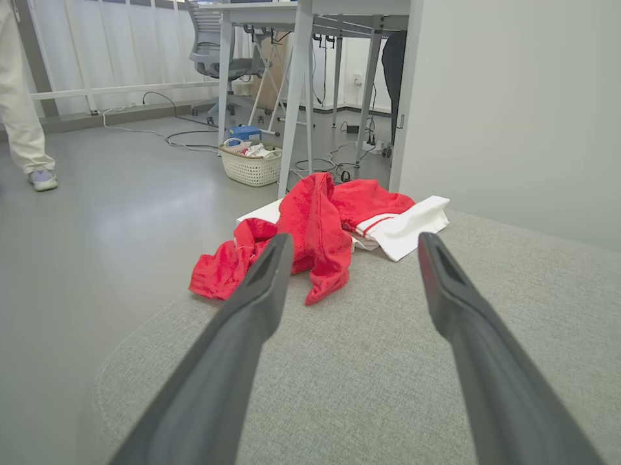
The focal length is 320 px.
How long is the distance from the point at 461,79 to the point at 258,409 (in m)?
0.696

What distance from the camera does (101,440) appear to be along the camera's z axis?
0.807ft

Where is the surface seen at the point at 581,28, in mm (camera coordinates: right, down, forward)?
(460, -348, 463)

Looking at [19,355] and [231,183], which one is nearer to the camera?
[19,355]

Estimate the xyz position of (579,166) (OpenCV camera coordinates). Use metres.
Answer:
(0.522, -0.128, 0.550)

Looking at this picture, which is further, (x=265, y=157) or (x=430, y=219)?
(x=265, y=157)

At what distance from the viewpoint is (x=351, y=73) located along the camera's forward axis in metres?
2.837

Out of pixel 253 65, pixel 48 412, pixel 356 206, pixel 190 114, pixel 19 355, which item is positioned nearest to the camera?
pixel 356 206

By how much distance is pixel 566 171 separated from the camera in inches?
22.30

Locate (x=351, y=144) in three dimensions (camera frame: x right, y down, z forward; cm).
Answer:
(29.7, -63.2, 222.8)

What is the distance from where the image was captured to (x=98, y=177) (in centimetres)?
163.1

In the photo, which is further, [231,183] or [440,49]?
[231,183]

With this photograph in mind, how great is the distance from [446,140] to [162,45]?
2824 mm

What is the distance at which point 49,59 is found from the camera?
83.88 inches

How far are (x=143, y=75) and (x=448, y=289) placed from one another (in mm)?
3180

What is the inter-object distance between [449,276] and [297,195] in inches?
11.48

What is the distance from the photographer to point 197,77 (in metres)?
2.971

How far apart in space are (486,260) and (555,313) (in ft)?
0.313

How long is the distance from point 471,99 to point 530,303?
499 mm

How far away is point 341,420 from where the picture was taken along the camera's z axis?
0.228 meters

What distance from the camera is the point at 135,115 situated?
2638 millimetres

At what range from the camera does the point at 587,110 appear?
1.663 feet

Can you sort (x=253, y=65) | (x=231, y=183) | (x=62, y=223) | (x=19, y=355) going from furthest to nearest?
(x=253, y=65) → (x=231, y=183) → (x=62, y=223) → (x=19, y=355)
